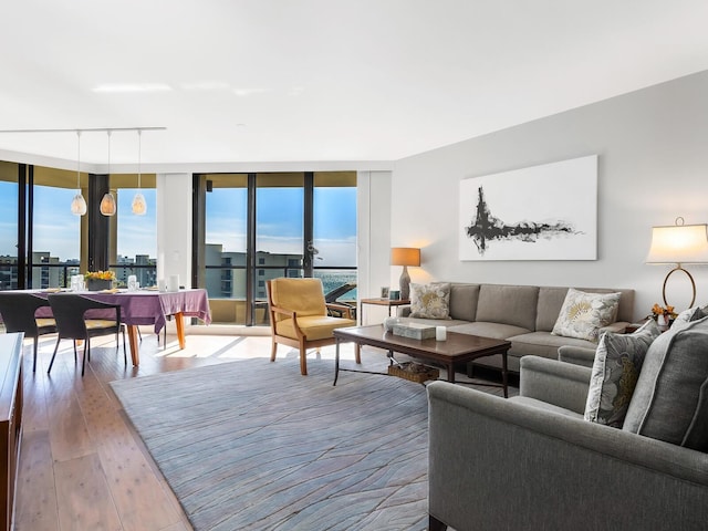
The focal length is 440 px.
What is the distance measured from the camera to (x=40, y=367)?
4168 millimetres

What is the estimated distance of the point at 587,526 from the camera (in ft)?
3.86

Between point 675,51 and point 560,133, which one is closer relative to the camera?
point 675,51

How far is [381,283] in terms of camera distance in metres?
6.07

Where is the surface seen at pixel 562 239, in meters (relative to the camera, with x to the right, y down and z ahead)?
(1.99, -0.25, 4.18)

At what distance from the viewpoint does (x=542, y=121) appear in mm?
4340

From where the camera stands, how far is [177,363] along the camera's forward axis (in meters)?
4.50

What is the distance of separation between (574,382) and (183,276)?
577cm

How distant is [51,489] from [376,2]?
9.62 feet

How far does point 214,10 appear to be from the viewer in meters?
2.49

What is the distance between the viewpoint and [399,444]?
252 centimetres

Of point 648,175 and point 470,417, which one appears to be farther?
point 648,175

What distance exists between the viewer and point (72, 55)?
3.06m

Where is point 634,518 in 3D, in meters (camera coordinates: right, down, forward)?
(0.71, 0.64, 1.10)

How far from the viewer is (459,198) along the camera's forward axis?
5160 mm

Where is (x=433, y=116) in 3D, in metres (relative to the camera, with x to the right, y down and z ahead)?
(0.78, -1.46, 4.30)

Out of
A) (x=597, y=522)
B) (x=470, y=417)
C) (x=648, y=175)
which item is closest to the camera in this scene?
(x=597, y=522)

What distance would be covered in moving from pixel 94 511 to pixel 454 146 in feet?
15.7

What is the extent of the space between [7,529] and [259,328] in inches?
198

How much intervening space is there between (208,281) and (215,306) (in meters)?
0.40

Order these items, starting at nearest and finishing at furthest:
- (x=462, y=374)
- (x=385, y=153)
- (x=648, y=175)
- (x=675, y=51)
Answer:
(x=675, y=51)
(x=648, y=175)
(x=462, y=374)
(x=385, y=153)

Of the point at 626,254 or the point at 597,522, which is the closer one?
the point at 597,522

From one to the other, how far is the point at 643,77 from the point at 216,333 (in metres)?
5.70
